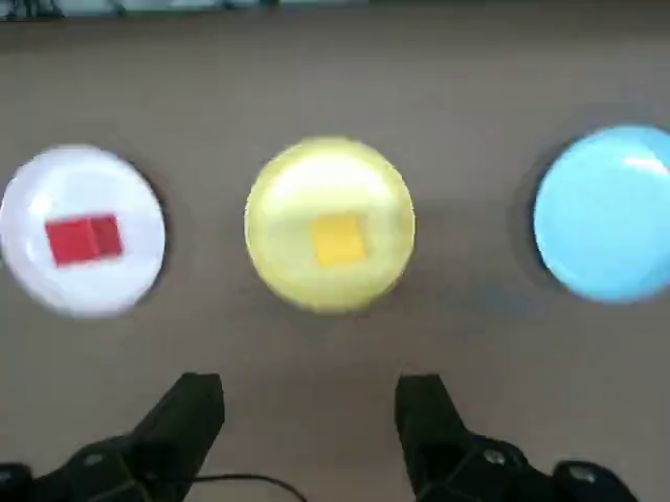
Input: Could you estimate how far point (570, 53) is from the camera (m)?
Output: about 0.422 m
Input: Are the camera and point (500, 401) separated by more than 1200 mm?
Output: no
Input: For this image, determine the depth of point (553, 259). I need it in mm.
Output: about 442 mm
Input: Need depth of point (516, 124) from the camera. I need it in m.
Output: about 0.434 m
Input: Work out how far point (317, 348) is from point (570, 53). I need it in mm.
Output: about 422 mm
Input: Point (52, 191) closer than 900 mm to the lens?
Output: yes
